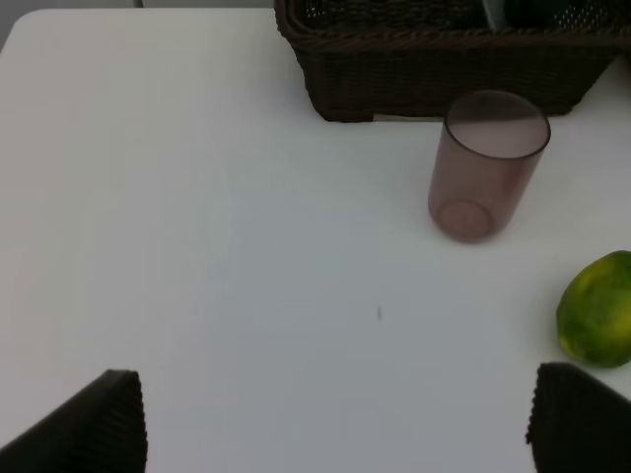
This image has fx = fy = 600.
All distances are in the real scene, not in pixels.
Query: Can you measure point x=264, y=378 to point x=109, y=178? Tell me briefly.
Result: They're about 215 mm apart.
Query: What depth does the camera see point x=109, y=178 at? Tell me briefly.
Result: Looks like 475 mm.
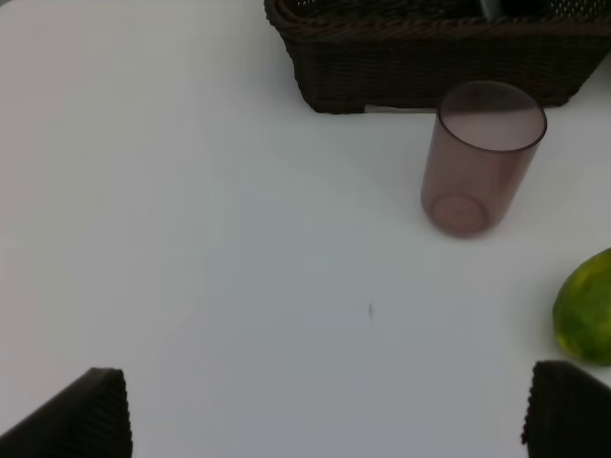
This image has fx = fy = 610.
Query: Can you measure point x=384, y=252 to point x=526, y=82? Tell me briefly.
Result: They're about 184 mm apart.
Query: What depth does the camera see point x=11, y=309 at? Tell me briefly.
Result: Looks like 397 mm.
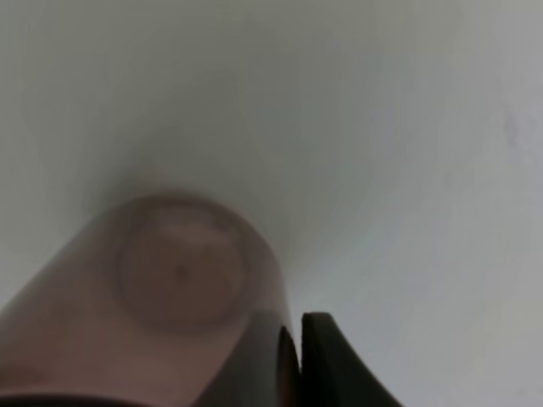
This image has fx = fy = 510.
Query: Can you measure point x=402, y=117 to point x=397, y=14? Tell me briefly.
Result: They're about 27 mm apart.
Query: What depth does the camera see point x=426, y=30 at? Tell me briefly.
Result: Looks like 139 mm.
